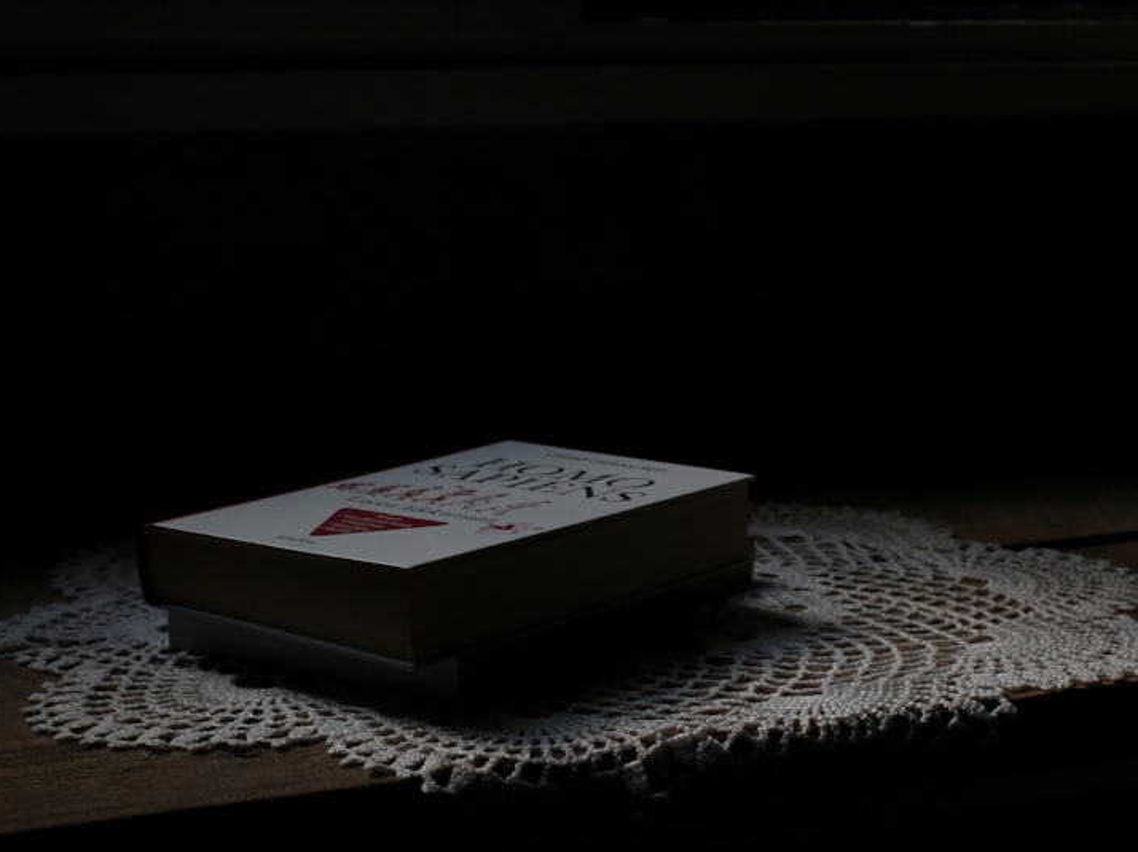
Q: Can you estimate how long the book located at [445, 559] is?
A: 23.8 cm
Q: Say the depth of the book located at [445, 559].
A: 85.0 cm
